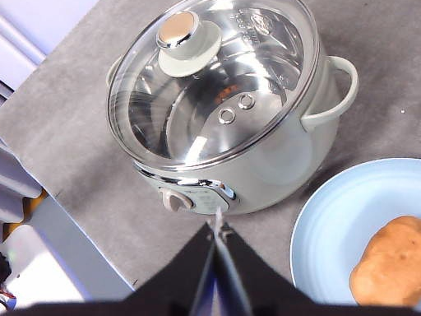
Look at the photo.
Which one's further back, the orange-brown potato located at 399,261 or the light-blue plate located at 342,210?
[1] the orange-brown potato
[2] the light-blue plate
[2]
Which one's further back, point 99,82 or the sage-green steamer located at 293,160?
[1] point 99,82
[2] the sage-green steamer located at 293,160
[1]
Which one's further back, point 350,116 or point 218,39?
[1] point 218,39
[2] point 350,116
[2]
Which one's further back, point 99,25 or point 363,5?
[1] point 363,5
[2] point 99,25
[2]
